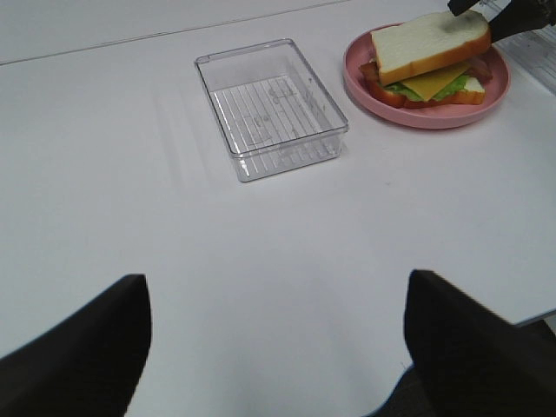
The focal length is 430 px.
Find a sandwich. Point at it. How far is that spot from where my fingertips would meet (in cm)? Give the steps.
Where the fingertips would meet: pixel (276, 302), depth ≈ 12.1 cm
Sandwich: pixel (427, 64), depth ≈ 51.5 cm
Forward = object depth − fingertip depth = 51.5 − 12.1 = 39.4 cm
Right of the fingertips ≈ 18.0 cm
Down from the fingertips ≈ -18.0 cm
Straight-line distance = √(forward² + right² + down²) = √(39.4² + 18.0² + (-18.0)²) = 46.9 cm
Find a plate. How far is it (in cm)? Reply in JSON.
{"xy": [446, 116], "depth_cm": 52.6}
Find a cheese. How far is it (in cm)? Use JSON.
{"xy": [427, 84], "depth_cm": 52.5}
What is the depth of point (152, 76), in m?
0.604
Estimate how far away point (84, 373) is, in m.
0.082
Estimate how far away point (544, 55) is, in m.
0.563
